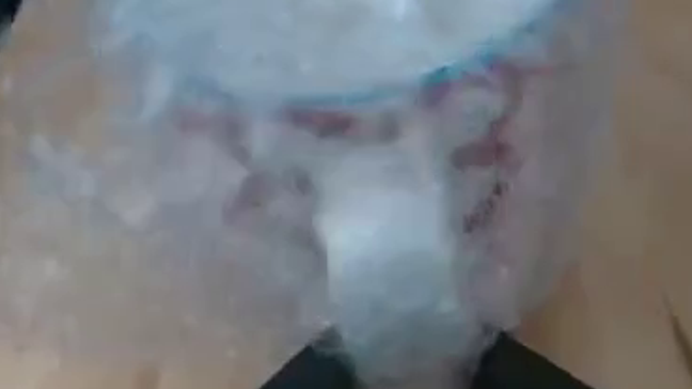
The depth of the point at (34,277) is 22.8 cm.
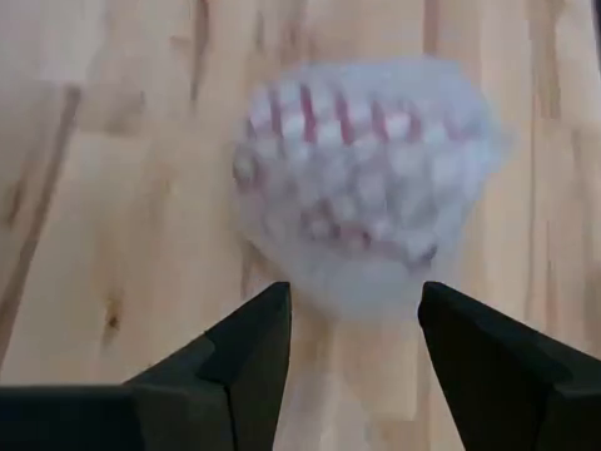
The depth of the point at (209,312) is 22.9 cm.
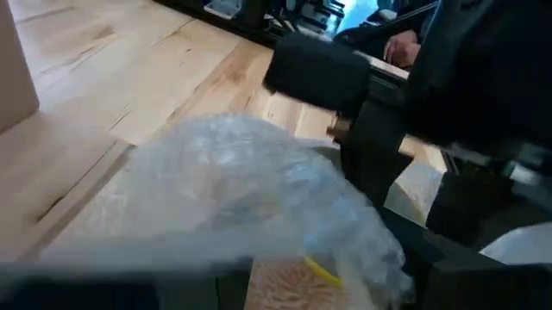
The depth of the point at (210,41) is 44.5 cm.
